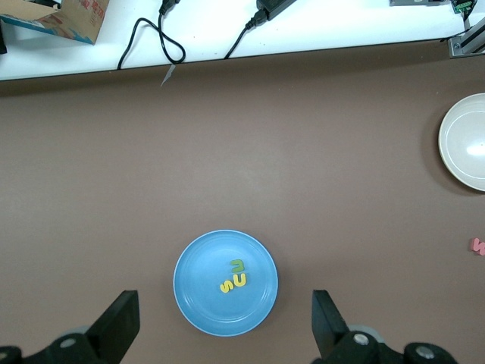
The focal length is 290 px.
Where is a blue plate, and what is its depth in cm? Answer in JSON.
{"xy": [224, 276], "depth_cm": 57.3}
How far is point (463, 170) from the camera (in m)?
0.584
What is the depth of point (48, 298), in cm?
58.3
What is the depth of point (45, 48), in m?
0.641
